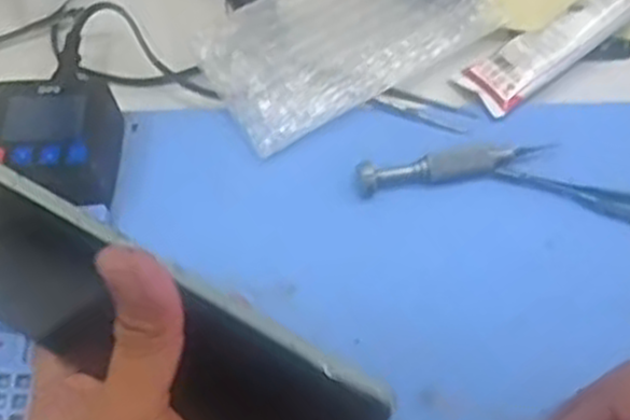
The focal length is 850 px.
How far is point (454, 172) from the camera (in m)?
0.447
